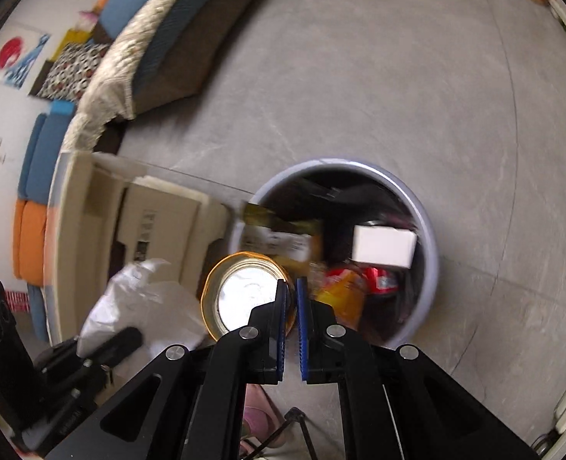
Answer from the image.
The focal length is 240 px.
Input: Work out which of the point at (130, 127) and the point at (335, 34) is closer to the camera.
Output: The point at (335, 34), I think.
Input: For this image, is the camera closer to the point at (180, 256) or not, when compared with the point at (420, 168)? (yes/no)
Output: No
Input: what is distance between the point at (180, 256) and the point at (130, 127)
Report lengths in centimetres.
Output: Roughly 124.8 cm in a straight line.
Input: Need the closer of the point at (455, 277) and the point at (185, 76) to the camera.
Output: The closer one is the point at (455, 277).
